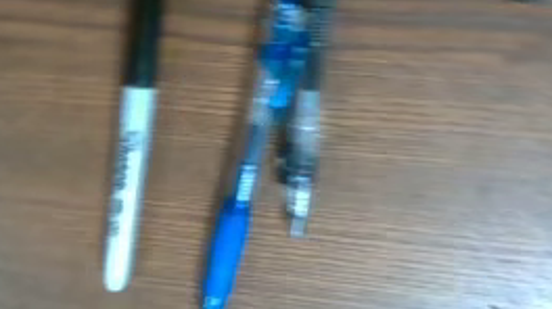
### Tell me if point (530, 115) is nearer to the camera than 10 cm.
no

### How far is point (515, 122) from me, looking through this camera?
26.5 cm from the camera.

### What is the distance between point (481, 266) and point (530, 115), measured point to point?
Roughly 6.1 cm.

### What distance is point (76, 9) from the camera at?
It's roughly 26.0 cm from the lens.

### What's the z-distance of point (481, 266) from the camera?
Somewhere near 27.7 cm.

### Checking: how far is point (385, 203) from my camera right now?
Around 27.3 cm.

